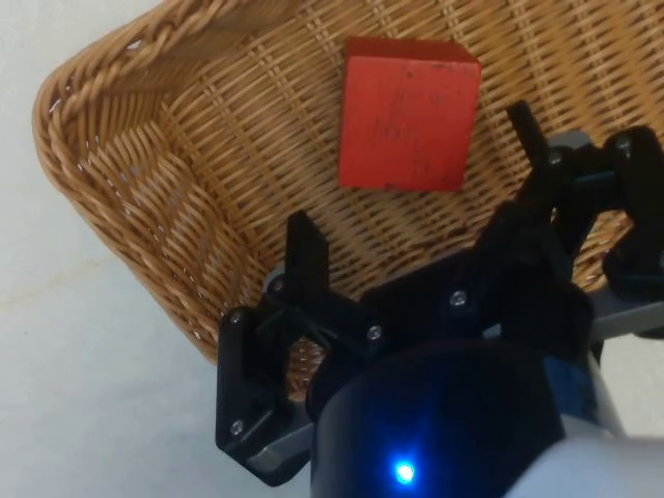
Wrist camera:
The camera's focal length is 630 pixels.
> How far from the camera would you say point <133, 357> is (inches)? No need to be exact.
Roughly 15 inches.
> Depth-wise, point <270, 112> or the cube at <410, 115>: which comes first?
It's the cube at <410, 115>.
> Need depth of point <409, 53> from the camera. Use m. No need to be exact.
The depth is 0.24 metres.
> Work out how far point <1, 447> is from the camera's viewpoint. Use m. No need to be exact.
Its depth is about 0.41 metres.
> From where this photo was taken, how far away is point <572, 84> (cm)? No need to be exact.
About 29 centimetres from the camera.
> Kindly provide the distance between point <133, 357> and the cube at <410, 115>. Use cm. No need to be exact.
Approximately 23 centimetres.
